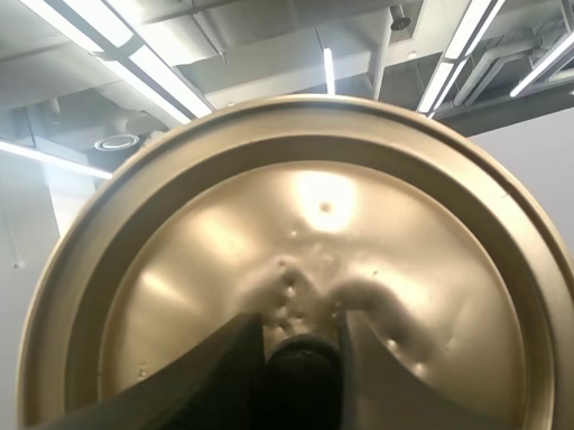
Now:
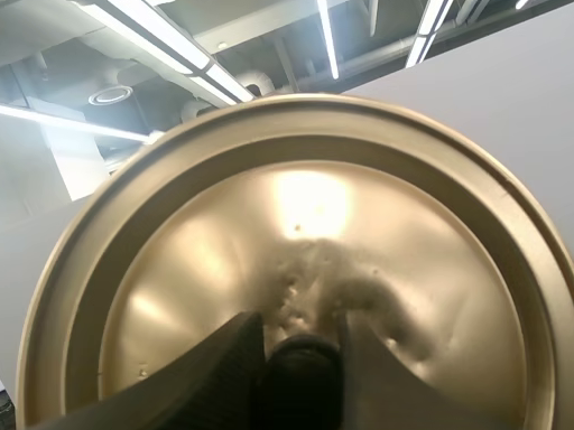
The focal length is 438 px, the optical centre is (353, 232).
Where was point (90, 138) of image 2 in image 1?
[89, 180]
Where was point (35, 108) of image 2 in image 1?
[41, 147]
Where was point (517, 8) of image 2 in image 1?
[511, 96]
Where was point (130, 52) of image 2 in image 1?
[142, 104]
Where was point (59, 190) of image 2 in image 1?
[51, 230]
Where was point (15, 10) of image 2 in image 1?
[40, 60]
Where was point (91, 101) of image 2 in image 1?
[96, 146]
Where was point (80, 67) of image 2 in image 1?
[91, 114]
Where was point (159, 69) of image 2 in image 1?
[167, 122]
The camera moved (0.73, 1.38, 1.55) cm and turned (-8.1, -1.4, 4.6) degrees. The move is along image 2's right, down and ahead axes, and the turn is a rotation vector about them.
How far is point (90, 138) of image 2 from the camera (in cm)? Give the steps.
Same point in image 1: (89, 180)
Lens distortion: small
Without the rotation = (89, 180) rotated by (8.1, 1.4, -4.6) degrees = (92, 138)
Parallax in x = 92 − 90 = 2 px, too small to triangulate
Estimated depth ≈ 374.3 cm
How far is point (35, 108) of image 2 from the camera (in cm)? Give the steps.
Same point in image 1: (41, 147)
Lens distortion: small
Without the rotation = (41, 147) rotated by (8.1, 1.4, -4.6) degrees = (38, 108)
Parallax in x = 38 − 35 = 3 px, too small to triangulate
Estimated depth ≈ 316.2 cm
